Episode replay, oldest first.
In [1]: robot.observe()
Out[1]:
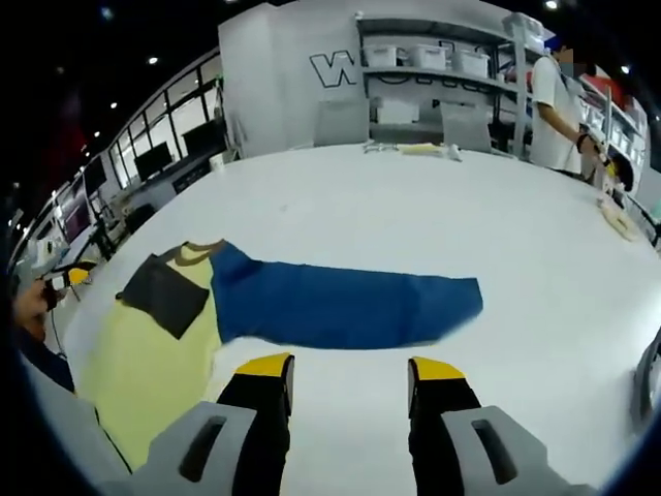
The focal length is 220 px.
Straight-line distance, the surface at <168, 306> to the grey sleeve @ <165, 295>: 3.4 cm.
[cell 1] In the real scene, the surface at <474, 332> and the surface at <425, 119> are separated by 254.8 cm, point to point.
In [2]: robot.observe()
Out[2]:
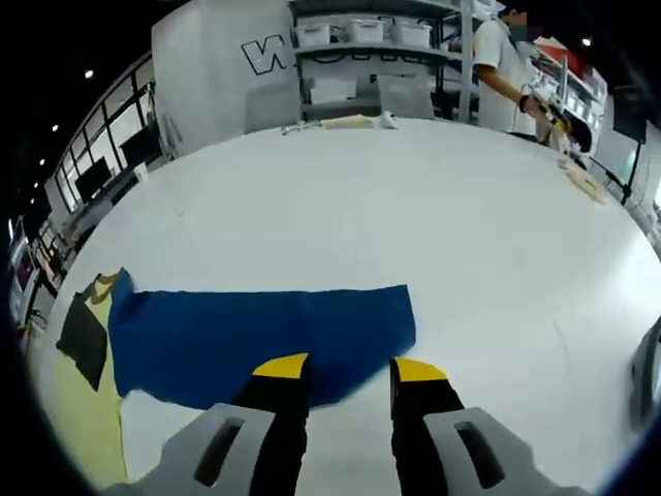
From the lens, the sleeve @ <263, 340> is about 16.0 cm away.
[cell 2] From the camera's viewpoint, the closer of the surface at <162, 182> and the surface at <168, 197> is the surface at <168, 197>.
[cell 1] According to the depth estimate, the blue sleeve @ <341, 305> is 24.7 cm from the camera.
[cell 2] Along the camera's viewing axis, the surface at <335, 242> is 23.4 cm out.
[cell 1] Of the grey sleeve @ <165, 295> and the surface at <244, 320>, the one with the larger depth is the grey sleeve @ <165, 295>.
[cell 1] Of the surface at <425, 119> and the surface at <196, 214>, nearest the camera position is the surface at <196, 214>.
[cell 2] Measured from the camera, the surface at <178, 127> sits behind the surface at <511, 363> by 145.9 cm.
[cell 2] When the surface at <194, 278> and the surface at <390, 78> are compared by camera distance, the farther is the surface at <390, 78>.
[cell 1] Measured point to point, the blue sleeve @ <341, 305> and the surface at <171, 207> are 82.8 cm apart.
